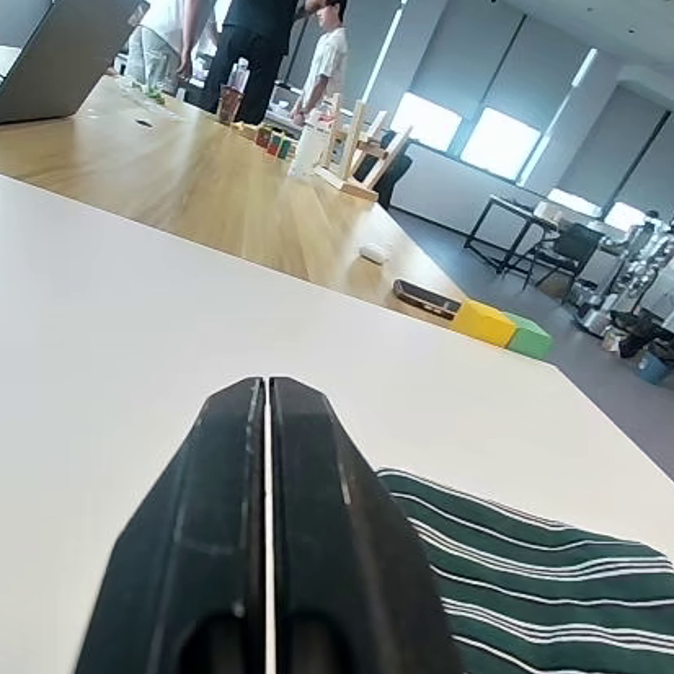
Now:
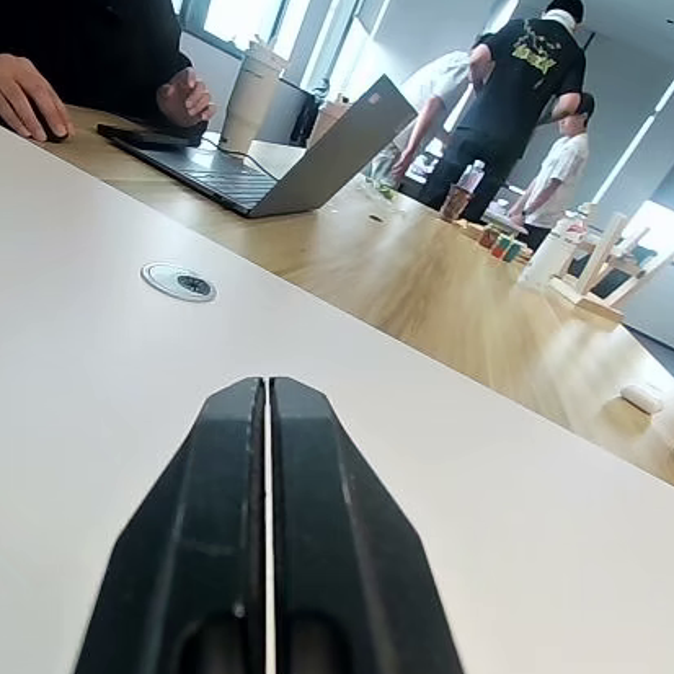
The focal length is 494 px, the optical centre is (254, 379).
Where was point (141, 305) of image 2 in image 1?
out of view
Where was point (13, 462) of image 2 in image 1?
out of view
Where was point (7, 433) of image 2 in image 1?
out of view
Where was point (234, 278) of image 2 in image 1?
out of view
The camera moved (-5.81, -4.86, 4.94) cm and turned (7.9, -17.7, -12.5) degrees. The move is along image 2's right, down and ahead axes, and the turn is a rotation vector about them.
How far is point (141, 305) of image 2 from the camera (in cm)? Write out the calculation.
Match in image 1: out of view, so can't triangulate
Depth by eye ~ 35.0 cm
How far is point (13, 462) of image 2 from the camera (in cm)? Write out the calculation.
Match in image 1: out of view, so can't triangulate
Depth by eye ~ 20.0 cm
